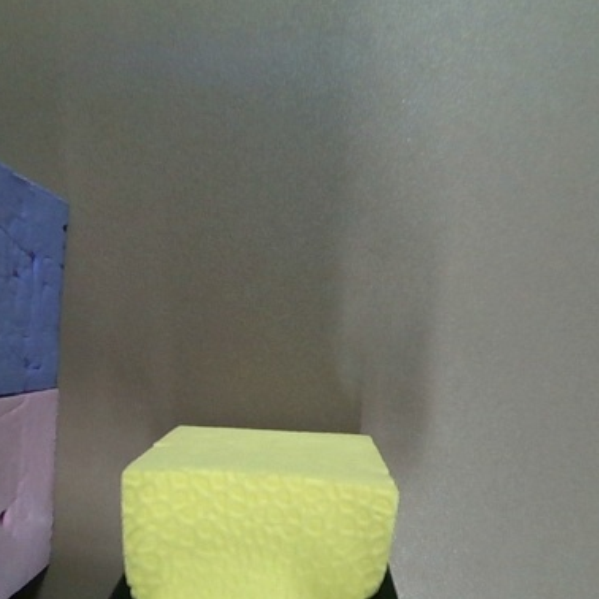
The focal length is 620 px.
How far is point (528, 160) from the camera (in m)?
0.202
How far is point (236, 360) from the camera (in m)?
0.204
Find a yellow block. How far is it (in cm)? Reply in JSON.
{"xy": [259, 530], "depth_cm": 13.2}
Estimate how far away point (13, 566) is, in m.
0.181
